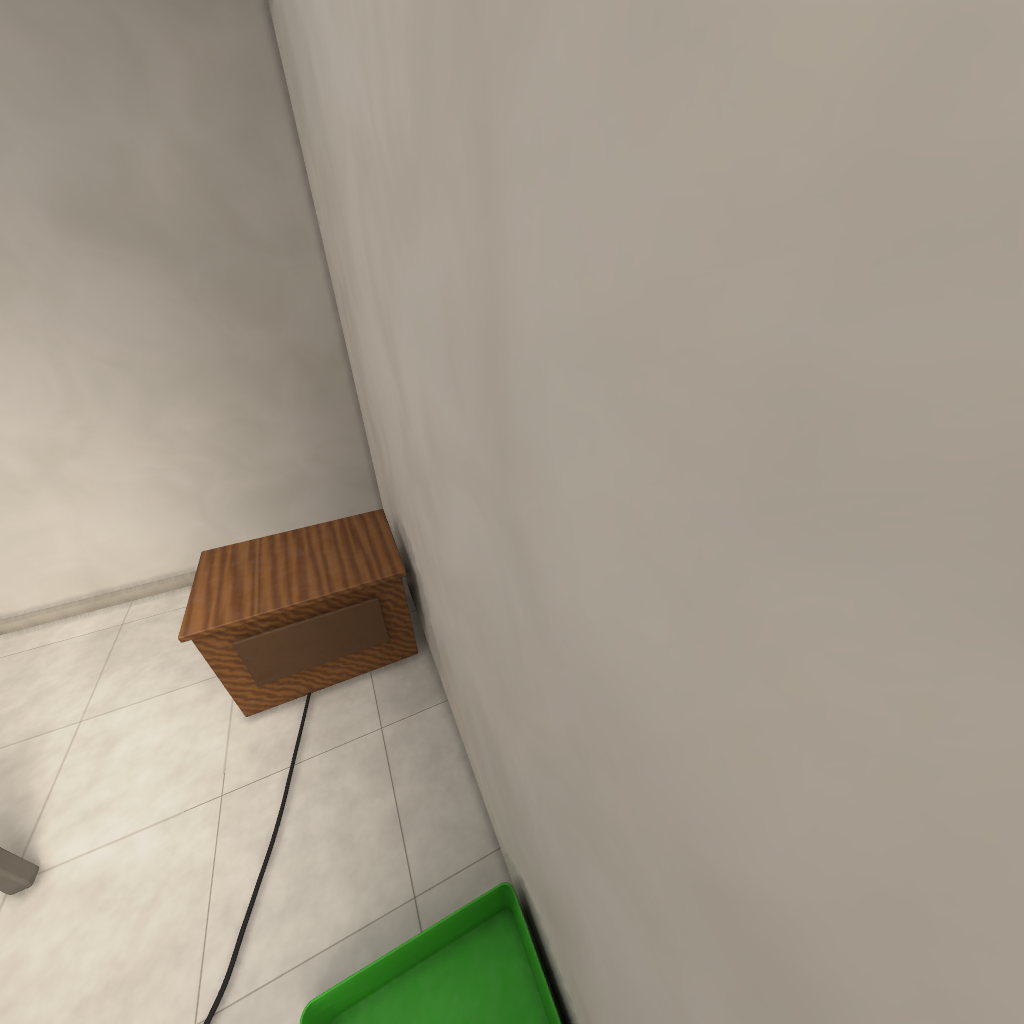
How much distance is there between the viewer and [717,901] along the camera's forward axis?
28.1cm

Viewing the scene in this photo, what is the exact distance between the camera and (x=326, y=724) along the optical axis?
175.3cm

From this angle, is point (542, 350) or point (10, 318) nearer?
point (542, 350)

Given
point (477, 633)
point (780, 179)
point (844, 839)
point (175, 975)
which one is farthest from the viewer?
point (175, 975)

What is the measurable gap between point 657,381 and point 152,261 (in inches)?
97.07

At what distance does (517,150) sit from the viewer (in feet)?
0.915

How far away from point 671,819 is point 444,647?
1224mm

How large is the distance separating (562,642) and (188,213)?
7.871 feet

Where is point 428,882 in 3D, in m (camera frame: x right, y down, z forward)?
(-0.275, 1.219, 1.318)

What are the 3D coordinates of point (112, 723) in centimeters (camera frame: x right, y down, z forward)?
(-176.0, 93.2, 176.5)

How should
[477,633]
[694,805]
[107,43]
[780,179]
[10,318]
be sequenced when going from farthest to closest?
[10,318] → [107,43] → [477,633] → [694,805] → [780,179]

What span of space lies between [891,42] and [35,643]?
11.195 feet

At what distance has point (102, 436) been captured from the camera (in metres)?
1.972

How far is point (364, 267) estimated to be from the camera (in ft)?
3.277

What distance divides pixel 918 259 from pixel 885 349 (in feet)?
0.078

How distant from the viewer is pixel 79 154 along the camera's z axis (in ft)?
4.991

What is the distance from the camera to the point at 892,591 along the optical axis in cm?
13.9

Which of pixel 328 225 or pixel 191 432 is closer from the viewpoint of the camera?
pixel 328 225

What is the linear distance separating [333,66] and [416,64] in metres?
0.580

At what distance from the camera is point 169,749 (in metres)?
1.672

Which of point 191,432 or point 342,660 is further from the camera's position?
point 191,432

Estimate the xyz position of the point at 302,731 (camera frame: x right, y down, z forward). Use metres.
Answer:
(-0.904, 0.947, 1.729)

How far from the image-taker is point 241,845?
1404mm
